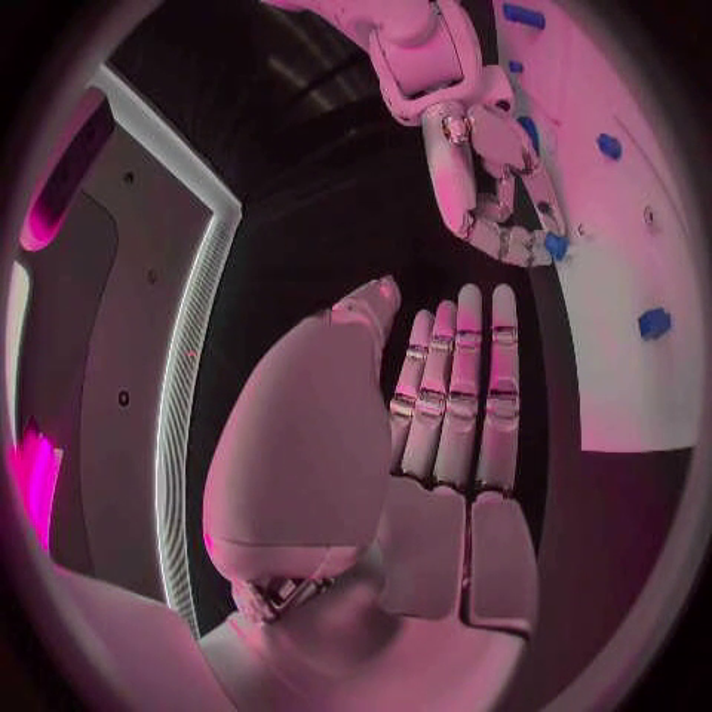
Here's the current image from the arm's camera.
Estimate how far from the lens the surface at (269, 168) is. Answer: ~111.5 centimeters
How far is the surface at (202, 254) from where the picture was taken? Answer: ~107.5 centimeters
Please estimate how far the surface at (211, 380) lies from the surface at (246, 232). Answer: ~81.5 centimeters
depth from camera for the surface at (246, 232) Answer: ~115.2 centimeters
